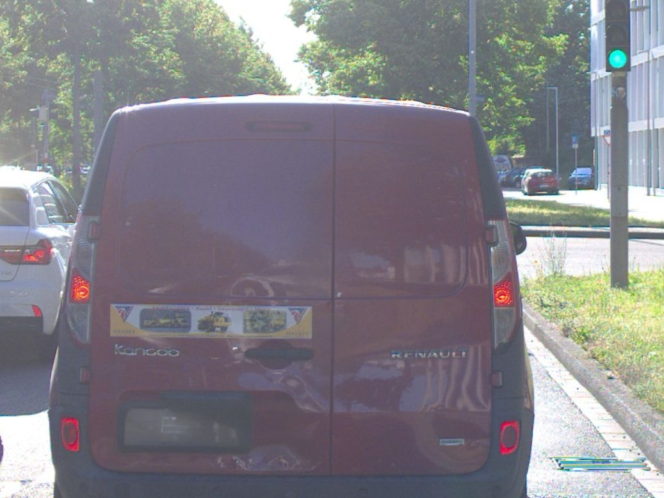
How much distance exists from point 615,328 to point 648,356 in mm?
2639

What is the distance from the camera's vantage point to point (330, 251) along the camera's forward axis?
7.60 metres

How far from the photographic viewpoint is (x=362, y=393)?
760cm

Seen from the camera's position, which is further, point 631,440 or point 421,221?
point 631,440

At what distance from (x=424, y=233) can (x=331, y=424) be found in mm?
728

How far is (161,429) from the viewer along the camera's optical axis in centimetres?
771

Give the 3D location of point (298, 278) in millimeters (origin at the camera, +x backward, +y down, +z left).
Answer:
(-7574, 100, 115)

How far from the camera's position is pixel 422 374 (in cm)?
761

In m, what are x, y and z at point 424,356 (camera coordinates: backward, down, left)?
(-7.62, 0.37, -0.32)

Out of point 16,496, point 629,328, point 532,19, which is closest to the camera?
point 16,496

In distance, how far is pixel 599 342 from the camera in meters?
17.2

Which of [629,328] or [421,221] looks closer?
[421,221]

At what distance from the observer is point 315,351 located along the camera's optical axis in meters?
7.59

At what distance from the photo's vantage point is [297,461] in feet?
25.0

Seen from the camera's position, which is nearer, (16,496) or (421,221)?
(421,221)

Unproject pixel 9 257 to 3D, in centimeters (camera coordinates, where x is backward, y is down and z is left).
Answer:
(-1586, 5, 232)

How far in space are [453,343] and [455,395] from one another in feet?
0.59

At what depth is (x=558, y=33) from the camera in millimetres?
68597

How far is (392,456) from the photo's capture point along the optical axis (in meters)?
7.60

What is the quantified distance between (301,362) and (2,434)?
5.01m

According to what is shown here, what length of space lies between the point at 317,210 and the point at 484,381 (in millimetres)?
827

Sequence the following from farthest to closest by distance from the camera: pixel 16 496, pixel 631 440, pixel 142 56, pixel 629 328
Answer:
pixel 142 56, pixel 629 328, pixel 631 440, pixel 16 496

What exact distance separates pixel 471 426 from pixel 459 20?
58893mm
